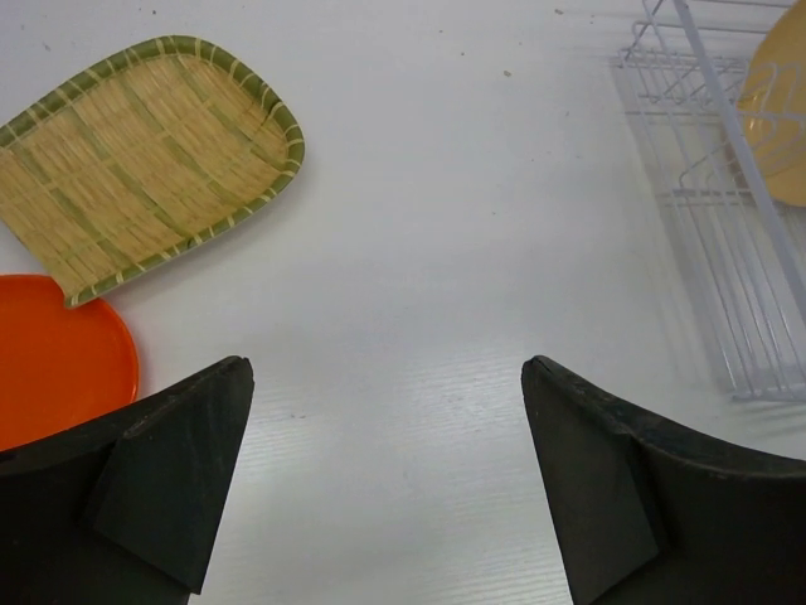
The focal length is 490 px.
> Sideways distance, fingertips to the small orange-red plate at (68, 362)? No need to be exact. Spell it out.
Left twenty-one centimetres.
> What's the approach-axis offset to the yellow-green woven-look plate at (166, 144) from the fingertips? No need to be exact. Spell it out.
Twenty-six centimetres.
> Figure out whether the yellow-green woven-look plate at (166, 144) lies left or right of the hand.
Left.
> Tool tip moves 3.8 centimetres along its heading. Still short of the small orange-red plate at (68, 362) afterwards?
Yep.
